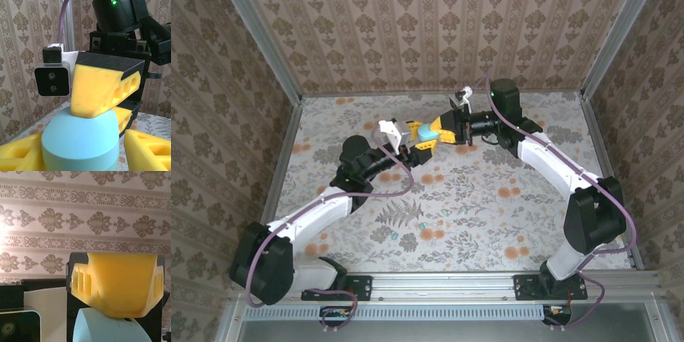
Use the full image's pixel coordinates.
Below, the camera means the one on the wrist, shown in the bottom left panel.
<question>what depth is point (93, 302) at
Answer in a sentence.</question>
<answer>Point (93, 302) is at a depth of 10.9 cm.</answer>
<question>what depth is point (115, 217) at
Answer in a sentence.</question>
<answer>Point (115, 217) is at a depth of 68.6 cm.</answer>
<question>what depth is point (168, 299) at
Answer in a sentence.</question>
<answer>Point (168, 299) is at a depth of 80.9 cm.</answer>
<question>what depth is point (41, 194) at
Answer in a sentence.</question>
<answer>Point (41, 194) is at a depth of 66.4 cm.</answer>
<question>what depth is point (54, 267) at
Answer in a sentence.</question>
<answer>Point (54, 267) is at a depth of 76.4 cm.</answer>
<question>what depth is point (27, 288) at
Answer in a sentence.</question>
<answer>Point (27, 288) is at a depth of 18.1 cm.</answer>
